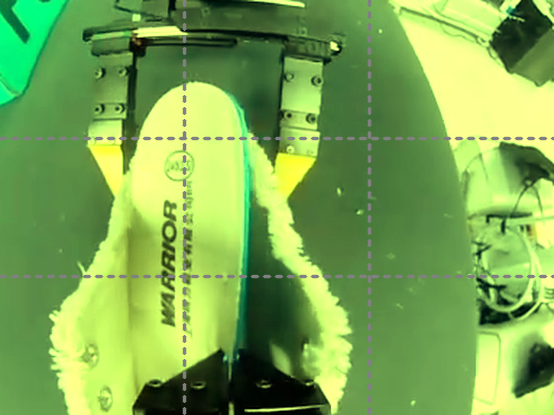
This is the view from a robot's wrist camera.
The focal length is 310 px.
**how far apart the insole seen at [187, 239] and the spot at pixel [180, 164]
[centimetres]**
3.2cm

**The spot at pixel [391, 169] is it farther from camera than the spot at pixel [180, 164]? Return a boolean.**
True

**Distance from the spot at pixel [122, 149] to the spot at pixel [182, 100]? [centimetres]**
4.1cm

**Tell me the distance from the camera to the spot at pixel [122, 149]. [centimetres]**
13.8cm

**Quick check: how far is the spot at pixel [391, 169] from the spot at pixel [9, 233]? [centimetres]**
28.0cm

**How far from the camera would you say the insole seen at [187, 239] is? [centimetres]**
11.4cm

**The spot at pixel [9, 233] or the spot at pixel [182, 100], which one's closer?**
The spot at pixel [182, 100]

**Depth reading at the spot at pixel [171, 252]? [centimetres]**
11.3cm

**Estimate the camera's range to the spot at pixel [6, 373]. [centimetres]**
12.7cm

